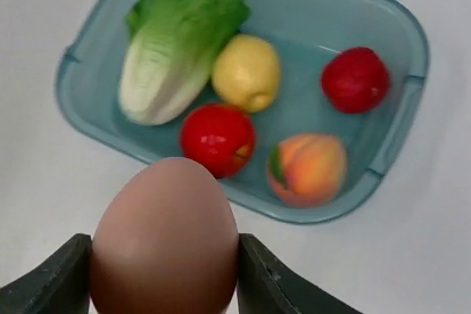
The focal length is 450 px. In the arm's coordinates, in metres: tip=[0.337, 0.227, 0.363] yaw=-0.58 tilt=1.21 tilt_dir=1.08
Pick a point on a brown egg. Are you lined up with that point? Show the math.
Brown egg: at (165, 303)
Spot straight below the gripper: (165, 241)
Error right in the image ≈ 0.006 m
Error up in the image ≈ -0.021 m
Image right, in the arm's axes = (cos(yaw), sin(yaw)) = (cos(-0.58), sin(-0.58)) = (0.836, -0.548)
Image up, in the arm's axes = (-sin(yaw), cos(yaw)) = (0.548, 0.836)
Move = error right · image right + error up · image up = 0.006 · (0.836, -0.548) + (-0.021) · (0.548, 0.836) = (-0.006, -0.021) m
Goal = tip + move = (0.337, 0.227) + (-0.006, -0.021) = (0.331, 0.206) m
Distance to move = √((-0.006)² + (-0.021)²) = 0.022 m
Lined up (within 0.02 m)? 0.022 ≥ 0.02, so no
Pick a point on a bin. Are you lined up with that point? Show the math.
Bin: at (404, 121)
Spot straight below the gripper: (165, 241)
Error right in the image ≈ 0.156 m
Error up in the image ≈ 0.154 m
Image right, in the arm's axes = (cos(yaw), sin(yaw)) = (cos(-0.58), sin(-0.58)) = (0.836, -0.548)
Image up, in the arm's axes = (-sin(yaw), cos(yaw)) = (0.548, 0.836)
Move = error right · image right + error up · image up = 0.156 · (0.836, -0.548) + 0.154 · (0.548, 0.836) = (0.215, 0.043) m
Goal = tip + move = (0.337, 0.227) + (0.215, 0.043) = (0.552, 0.270) m
Distance to move = √(0.215² + 0.043²) = 0.219 m
Lined up (within 0.02 m)? 0.219 ≥ 0.02, so no
